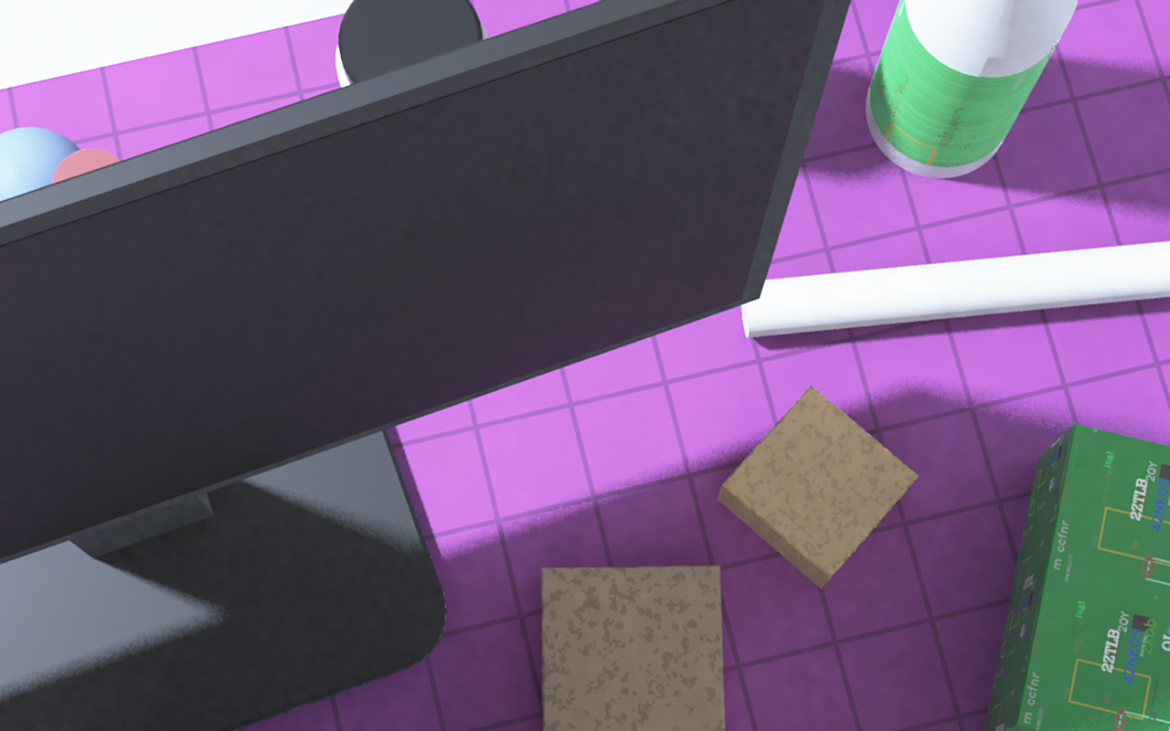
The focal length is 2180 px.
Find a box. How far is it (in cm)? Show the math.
Location: (816, 486)
Opposite edges: (767, 542), (864, 430)
Apparent span = sqrt((864 - 767)^2 + (542 - 430)^2) = 148 px
Real span: about 6.4 cm
Depth = focal length * real span / apparent span = 2180 * 6.4 / 148 = 94.3 cm
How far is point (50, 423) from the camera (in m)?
0.704
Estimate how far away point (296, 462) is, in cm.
95.4
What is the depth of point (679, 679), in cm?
91.9
